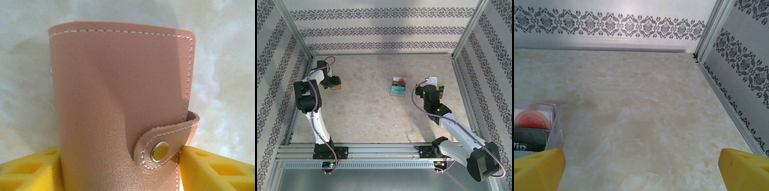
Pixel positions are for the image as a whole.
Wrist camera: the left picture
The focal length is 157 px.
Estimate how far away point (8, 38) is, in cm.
7.8
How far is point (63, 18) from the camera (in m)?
0.081
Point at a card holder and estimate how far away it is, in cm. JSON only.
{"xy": [119, 91], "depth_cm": 6.2}
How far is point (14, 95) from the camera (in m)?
0.083
